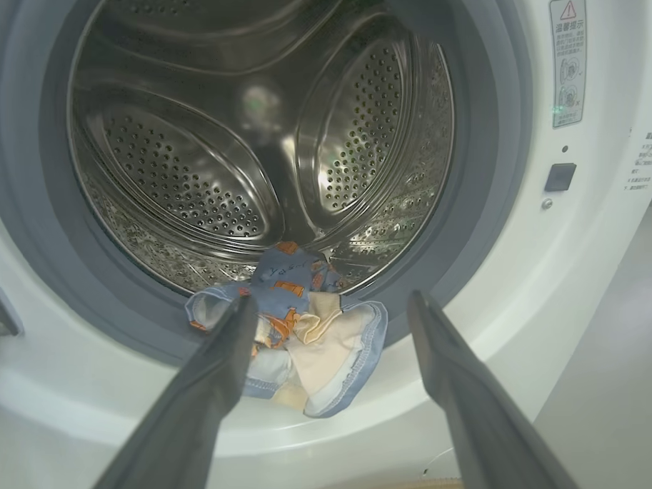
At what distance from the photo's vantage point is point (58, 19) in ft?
0.491

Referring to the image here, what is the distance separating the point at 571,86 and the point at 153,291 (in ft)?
1.118

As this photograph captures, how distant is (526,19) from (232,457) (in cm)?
40.2

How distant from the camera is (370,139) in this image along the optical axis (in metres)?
0.532

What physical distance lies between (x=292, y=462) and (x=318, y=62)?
46.2 cm

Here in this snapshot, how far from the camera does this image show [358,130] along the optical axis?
0.520 m

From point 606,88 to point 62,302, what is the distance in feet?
1.241

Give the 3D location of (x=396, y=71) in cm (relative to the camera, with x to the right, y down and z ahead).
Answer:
(9.6, -23.8, 46.9)

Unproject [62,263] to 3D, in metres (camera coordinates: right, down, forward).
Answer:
(-0.154, 0.011, 0.206)

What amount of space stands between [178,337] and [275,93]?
340mm

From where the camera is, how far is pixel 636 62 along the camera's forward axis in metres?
0.202

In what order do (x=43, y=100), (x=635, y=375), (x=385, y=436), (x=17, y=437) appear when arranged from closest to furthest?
(x=43, y=100)
(x=17, y=437)
(x=385, y=436)
(x=635, y=375)

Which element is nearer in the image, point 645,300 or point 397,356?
point 397,356

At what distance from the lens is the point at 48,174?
0.617 feet

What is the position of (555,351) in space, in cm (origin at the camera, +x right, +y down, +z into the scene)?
(24.2, 11.4, 35.8)

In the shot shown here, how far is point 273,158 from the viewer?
1.686 ft

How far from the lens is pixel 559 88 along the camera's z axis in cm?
21.7

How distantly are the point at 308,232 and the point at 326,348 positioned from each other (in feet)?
1.027

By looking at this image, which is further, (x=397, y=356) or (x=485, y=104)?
(x=397, y=356)

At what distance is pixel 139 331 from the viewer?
24.4 centimetres

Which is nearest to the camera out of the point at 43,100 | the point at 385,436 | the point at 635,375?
the point at 43,100

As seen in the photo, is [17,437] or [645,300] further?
[645,300]

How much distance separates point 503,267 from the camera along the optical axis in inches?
11.58
